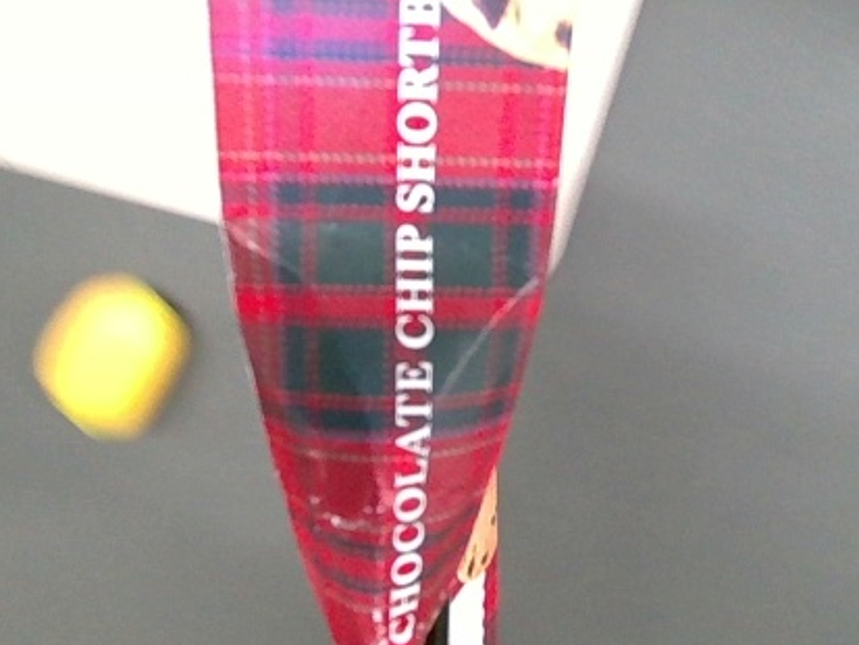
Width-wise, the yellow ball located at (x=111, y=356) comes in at 7.1 centimetres.
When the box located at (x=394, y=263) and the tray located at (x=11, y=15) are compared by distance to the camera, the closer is the box.
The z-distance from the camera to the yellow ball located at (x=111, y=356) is 38.9 centimetres.
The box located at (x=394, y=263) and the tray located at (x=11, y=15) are 38.0 centimetres apart.
